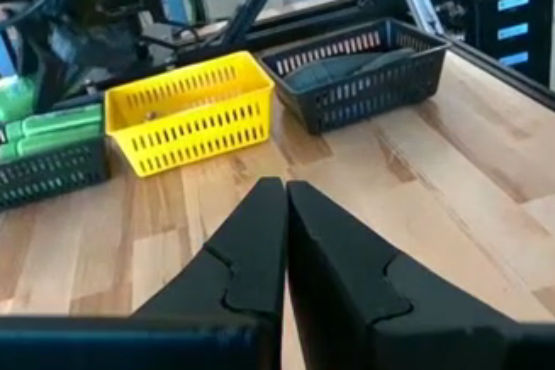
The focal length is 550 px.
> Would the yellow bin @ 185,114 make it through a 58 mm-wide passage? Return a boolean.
False
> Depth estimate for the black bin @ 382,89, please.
About 503 mm.
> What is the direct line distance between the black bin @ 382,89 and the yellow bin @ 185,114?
About 181 mm.
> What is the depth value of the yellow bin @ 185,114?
About 481 mm.
